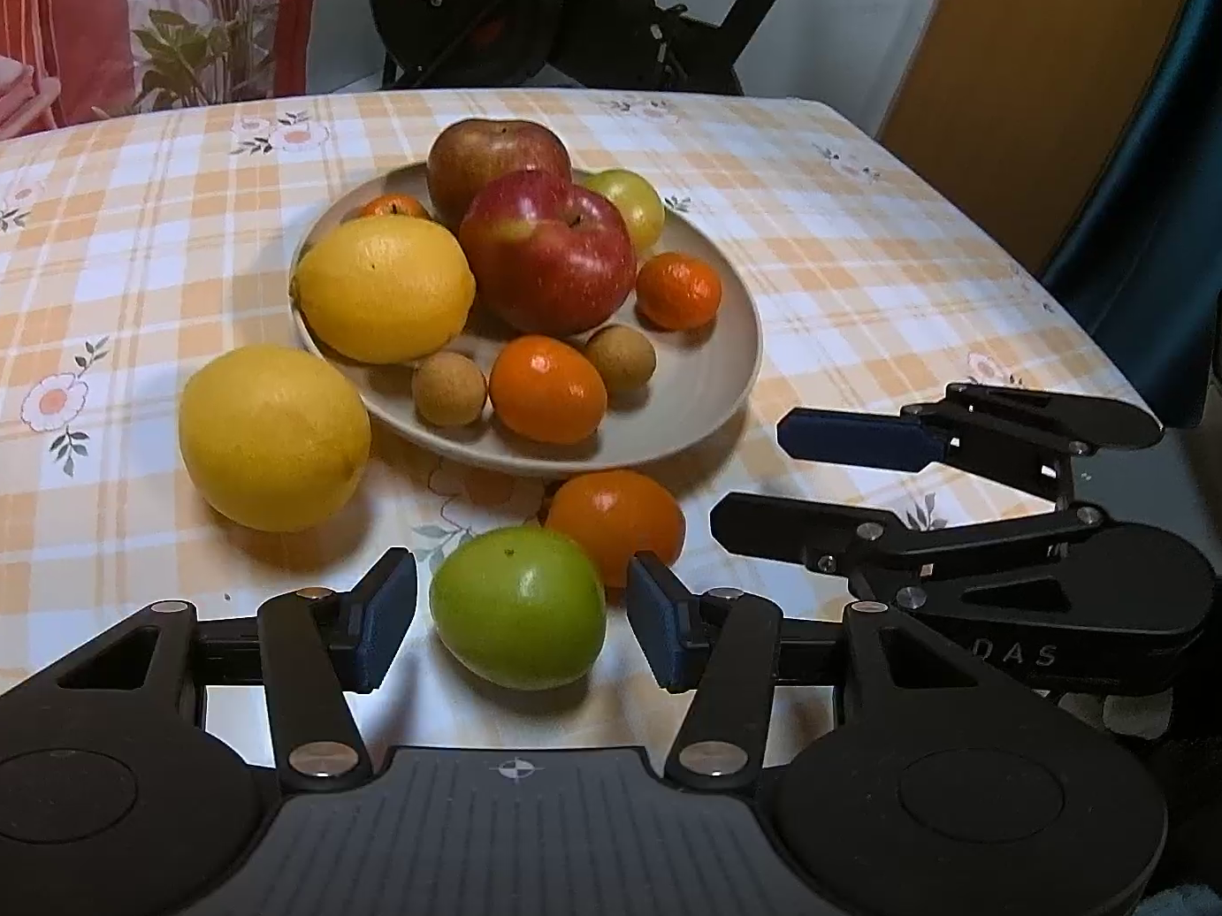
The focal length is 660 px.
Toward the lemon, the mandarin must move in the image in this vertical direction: up.
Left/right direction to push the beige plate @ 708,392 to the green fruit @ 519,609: left.
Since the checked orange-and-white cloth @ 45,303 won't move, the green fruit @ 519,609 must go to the left in the image to meet it.
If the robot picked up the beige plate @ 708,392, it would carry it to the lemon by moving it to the left in the frame.
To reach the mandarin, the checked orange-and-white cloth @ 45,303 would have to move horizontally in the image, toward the right.
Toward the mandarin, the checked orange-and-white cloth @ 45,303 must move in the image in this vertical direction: down.
